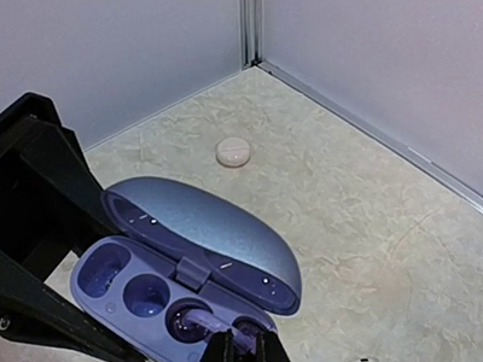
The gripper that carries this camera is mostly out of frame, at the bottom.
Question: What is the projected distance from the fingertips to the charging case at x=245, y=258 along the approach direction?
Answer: Close to 0.5 in.

